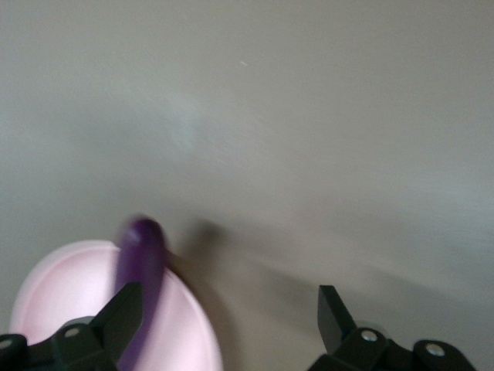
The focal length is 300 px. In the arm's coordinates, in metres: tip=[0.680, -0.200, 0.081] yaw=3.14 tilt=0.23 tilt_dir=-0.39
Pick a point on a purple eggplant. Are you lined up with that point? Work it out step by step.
Purple eggplant: pixel (142, 270)
Where the gripper would land: (258, 263)
Offset right in the image ~ -0.054 m
Offset up in the image ~ 0.016 m, ignoring height (the point only appears below the landing spot because of the viewpoint)
Image right, in the arm's axes = (cos(yaw), sin(yaw)) = (cos(3.14), sin(3.14)) = (-1.000, 0.002)
Image up, in the arm's axes = (-sin(yaw), cos(yaw)) = (-0.002, -1.000)
Move = offset right * image right + offset up * image up = -0.054 * (-1.000, 0.002) + 0.016 * (-0.002, -1.000) = (0.054, -0.016) m
Goal = tip + move = (0.680, -0.200) + (0.054, -0.016) = (0.734, -0.216) m
Length of the move = sqrt(0.054**2 + (-0.016)**2) = 0.056 m
Lined up (within 0.02 m)? 0.056 >= 0.02, so no
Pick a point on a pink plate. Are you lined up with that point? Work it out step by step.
Pink plate: pixel (69, 293)
Where the gripper would land: (258, 263)
Offset right in the image ~ -0.180 m
Offset up in the image ~ -0.032 m
Image right, in the arm's axes = (cos(yaw), sin(yaw)) = (cos(3.14), sin(3.14)) = (-1.000, 0.002)
Image up, in the arm's axes = (-sin(yaw), cos(yaw)) = (-0.002, -1.000)
Move = offset right * image right + offset up * image up = -0.180 * (-1.000, 0.002) + (-0.032) * (-0.002, -1.000) = (0.180, 0.032) m
Goal = tip + move = (0.680, -0.200) + (0.180, 0.032) = (0.860, -0.168) m
Length of the move = sqrt(0.180**2 + 0.032**2) = 0.183 m
Lined up (within 0.02 m)? 0.183 >= 0.02, so no
